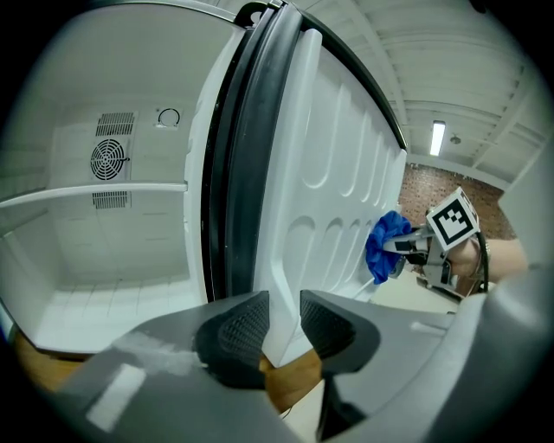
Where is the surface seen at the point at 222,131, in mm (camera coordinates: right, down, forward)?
(-38, -61, 70)

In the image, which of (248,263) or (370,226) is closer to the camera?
(248,263)

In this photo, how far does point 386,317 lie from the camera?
0.160 feet

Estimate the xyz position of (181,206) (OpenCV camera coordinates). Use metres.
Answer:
(-0.230, -0.044, 0.256)

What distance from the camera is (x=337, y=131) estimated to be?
11.6 cm

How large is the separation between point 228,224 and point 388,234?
0.938ft

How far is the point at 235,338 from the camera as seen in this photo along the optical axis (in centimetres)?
6.2

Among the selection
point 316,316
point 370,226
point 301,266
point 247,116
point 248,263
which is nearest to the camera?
point 247,116

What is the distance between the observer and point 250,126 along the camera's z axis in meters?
0.069

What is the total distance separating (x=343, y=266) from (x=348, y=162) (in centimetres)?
17.4

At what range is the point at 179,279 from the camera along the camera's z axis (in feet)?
0.787

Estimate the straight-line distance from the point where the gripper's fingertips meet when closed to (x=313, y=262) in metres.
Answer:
0.067

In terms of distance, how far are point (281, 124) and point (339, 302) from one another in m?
0.130

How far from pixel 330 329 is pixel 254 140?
132 mm

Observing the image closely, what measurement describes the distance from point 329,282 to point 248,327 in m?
0.171

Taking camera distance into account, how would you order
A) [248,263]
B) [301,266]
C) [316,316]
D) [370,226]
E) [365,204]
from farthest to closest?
[370,226] > [365,204] > [301,266] > [248,263] > [316,316]

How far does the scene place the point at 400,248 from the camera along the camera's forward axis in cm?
19.7

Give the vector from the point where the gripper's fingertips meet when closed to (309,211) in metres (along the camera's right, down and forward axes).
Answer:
(0.021, -0.068, 0.023)

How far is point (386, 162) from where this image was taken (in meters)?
0.201

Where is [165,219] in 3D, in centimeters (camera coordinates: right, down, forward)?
(-26.6, -1.5, 24.3)

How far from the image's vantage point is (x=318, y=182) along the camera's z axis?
0.413ft

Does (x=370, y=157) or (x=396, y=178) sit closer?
(x=370, y=157)

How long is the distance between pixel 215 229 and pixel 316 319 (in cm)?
10.3

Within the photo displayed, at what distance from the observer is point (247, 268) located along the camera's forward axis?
109 mm

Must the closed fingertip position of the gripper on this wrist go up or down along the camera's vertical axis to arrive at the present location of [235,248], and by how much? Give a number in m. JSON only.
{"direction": "up", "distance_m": 0.036}

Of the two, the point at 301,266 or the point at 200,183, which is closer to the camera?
the point at 200,183

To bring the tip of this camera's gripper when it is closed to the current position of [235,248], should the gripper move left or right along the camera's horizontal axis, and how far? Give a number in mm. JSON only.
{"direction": "left", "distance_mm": 43}
